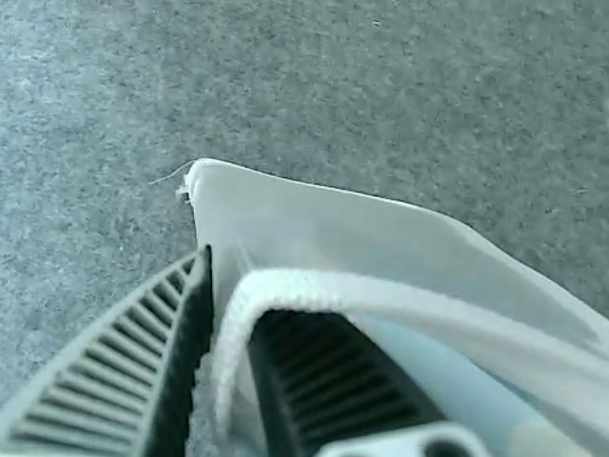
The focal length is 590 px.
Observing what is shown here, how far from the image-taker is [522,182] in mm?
373

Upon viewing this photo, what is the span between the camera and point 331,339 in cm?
10.7

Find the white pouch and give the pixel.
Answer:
[383,236]

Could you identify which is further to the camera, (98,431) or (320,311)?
(320,311)

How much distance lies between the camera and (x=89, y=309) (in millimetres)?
287

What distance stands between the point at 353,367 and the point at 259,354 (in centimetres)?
2.0

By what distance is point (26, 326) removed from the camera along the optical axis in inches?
10.96

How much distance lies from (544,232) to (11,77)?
0.327 meters

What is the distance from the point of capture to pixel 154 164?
0.323 m

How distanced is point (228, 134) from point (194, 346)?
0.236 m

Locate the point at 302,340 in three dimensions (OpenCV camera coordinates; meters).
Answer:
(0.000, 0.020, 0.108)

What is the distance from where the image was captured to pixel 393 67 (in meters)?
0.384

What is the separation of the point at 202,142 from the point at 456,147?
0.158m

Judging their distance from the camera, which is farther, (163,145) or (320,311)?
(163,145)

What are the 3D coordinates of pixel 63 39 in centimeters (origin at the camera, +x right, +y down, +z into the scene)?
(-14.4, -11.3, 34.1)

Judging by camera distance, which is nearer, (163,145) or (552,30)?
(163,145)

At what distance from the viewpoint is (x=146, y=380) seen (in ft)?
0.315

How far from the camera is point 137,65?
0.344m
